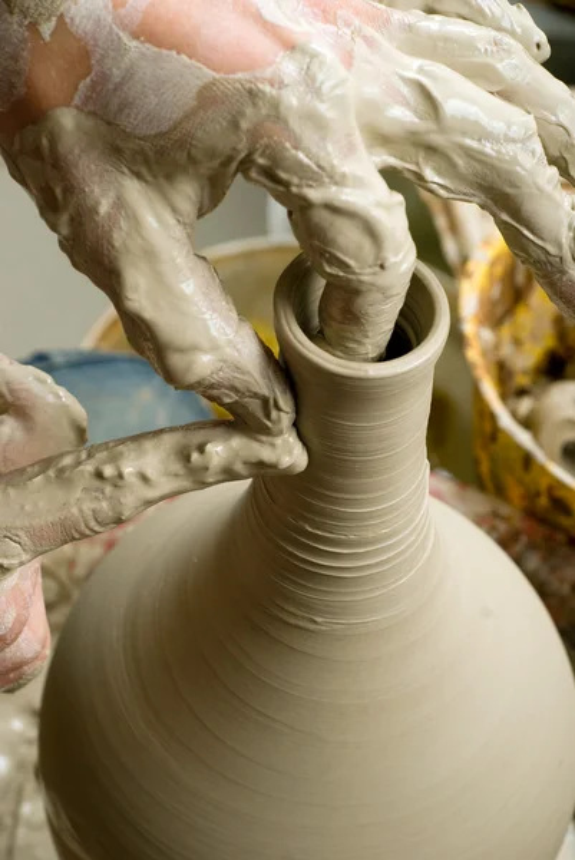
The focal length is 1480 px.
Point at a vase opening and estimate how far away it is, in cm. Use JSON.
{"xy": [403, 341], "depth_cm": 39.8}
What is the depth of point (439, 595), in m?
0.434
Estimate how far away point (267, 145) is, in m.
0.337
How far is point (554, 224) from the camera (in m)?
0.366
